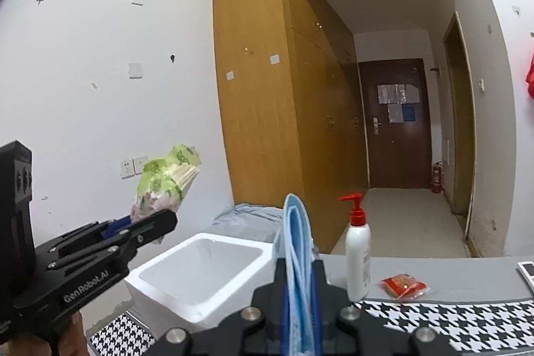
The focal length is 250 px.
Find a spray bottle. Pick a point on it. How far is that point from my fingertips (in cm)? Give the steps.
Where the fingertips would meet: at (301, 270), depth ≈ 12.9 cm
Spray bottle: at (357, 238), depth ≈ 39.6 cm
Ahead = object depth − fingertip depth = 39.6 − 12.9 = 26.7 cm
Right of the fingertips ≈ 9.6 cm
Down from the fingertips ≈ 2.2 cm
Distance = √(ahead² + right² + down²) = √(26.7² + 9.6² + 2.2²) = 28.5 cm
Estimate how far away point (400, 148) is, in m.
3.526
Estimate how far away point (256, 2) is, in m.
1.248
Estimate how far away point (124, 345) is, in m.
0.320
